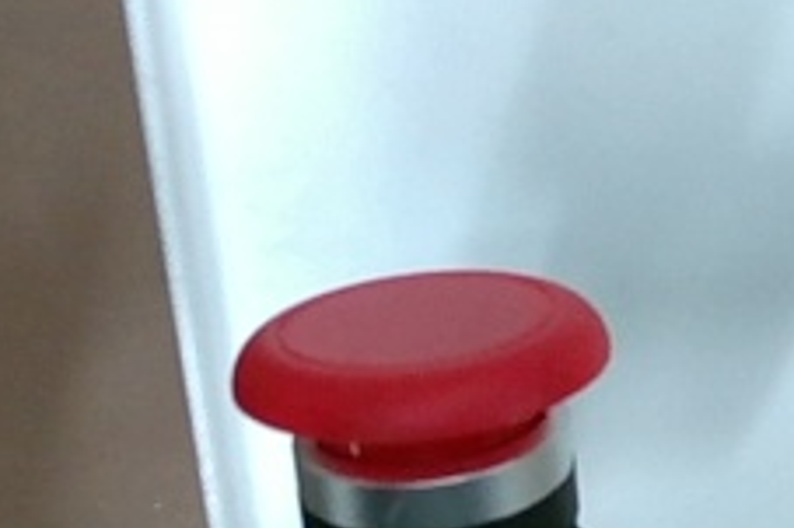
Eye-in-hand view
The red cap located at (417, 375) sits 14 cm from the camera.
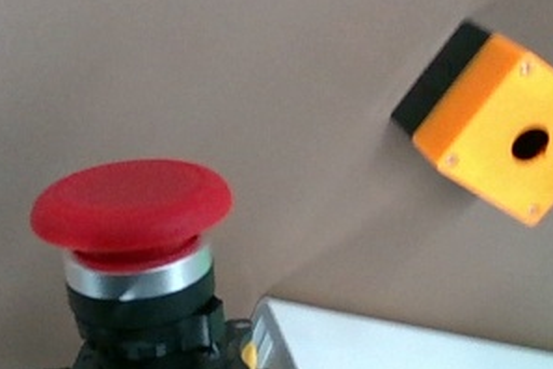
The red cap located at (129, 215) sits 14 cm from the camera.
